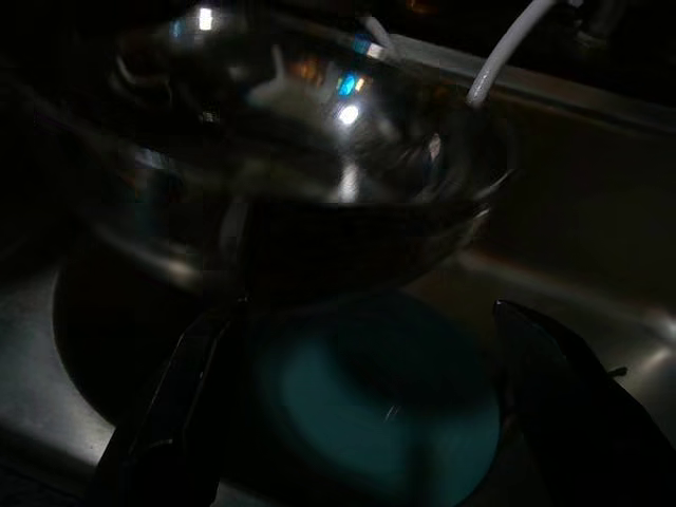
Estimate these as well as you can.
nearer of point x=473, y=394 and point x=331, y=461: point x=331, y=461
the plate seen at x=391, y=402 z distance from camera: 37 centimetres
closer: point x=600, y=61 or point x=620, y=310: point x=600, y=61
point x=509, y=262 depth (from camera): 46 centimetres
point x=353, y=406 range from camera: 36 centimetres
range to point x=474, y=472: 34 centimetres
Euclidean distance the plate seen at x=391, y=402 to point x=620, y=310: 27 centimetres
